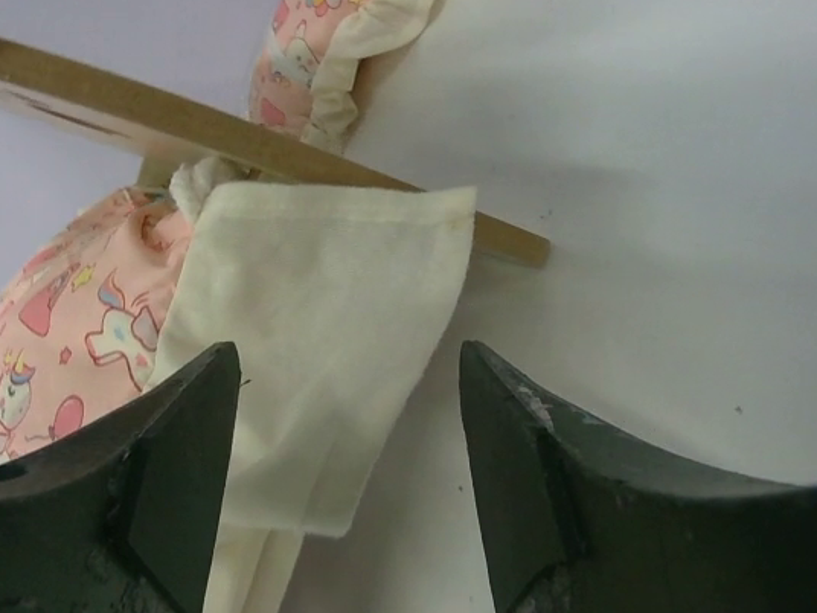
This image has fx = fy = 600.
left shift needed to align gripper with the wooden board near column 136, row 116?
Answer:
yes
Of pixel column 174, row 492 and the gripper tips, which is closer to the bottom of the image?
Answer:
pixel column 174, row 492
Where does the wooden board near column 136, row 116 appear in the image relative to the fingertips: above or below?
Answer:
above
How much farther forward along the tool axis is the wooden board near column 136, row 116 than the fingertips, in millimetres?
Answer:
approximately 69 millimetres
